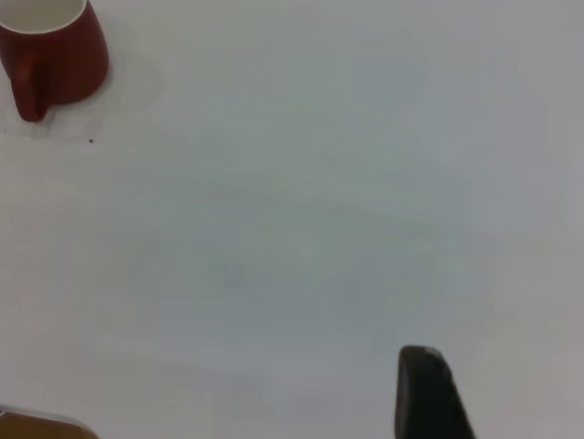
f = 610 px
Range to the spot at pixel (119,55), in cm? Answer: Looks like 61.2 centimetres.
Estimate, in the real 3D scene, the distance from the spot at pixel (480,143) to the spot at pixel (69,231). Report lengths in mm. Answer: Around 374 millimetres, point to point.
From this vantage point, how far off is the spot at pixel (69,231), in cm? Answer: About 50.6 centimetres from the camera.
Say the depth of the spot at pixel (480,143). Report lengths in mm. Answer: 577 millimetres, roughly.
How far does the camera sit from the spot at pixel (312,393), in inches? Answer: The depth is 17.6 inches.
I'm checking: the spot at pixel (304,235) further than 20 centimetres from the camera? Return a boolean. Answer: true
